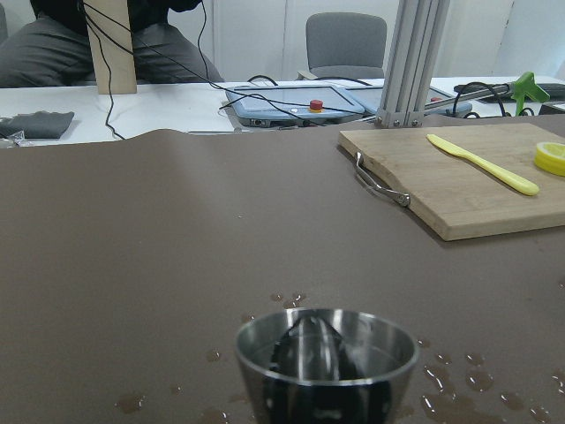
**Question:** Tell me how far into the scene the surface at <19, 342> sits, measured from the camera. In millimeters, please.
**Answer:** around 244 millimeters

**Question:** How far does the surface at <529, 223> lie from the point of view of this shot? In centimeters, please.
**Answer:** around 38.5 centimeters

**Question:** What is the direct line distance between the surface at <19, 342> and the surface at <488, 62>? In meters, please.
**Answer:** around 2.543 meters

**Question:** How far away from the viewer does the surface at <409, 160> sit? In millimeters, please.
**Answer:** around 476 millimeters

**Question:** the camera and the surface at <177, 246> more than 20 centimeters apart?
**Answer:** yes

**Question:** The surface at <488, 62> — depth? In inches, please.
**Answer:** around 88.3 inches

